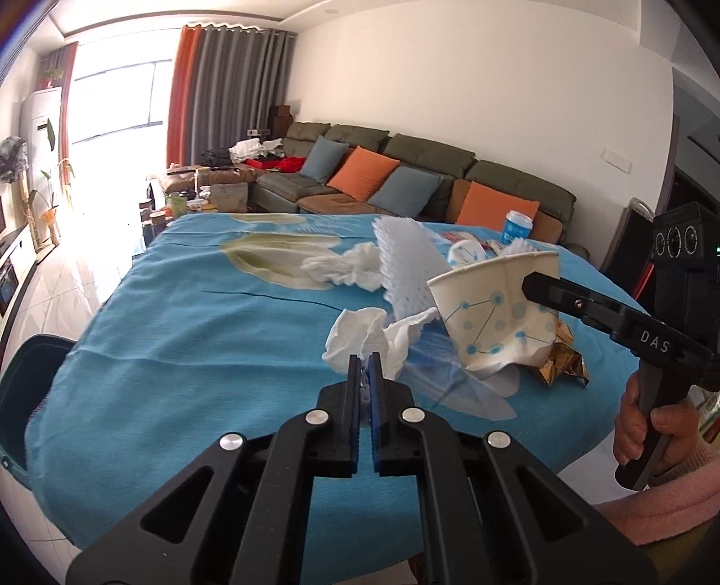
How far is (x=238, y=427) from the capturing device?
0.136 m

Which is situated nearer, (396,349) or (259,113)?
(396,349)

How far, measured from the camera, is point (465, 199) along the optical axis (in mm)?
1445

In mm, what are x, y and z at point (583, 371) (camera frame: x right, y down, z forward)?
(222, 82, 203)

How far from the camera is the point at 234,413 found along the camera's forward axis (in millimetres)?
144

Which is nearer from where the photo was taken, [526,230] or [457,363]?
[457,363]

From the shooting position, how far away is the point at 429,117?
178.3cm

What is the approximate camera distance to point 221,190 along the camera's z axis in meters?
0.977

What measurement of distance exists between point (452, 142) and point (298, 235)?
1827 mm

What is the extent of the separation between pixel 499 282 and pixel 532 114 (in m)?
1.841

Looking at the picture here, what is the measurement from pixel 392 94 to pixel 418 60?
40.3 centimetres

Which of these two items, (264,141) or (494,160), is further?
(264,141)

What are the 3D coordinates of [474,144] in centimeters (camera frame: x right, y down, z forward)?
(77.1, -100.8, 161.3)

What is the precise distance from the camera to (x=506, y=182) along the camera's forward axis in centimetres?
140.7

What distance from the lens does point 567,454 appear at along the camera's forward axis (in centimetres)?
13.7

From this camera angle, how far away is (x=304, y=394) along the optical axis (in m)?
0.168

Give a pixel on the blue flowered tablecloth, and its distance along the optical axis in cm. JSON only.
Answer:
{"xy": [179, 342], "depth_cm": 17.4}

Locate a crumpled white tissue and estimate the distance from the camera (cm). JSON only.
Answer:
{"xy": [360, 335], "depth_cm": 15.5}

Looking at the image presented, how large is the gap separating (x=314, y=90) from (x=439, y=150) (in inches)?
79.52
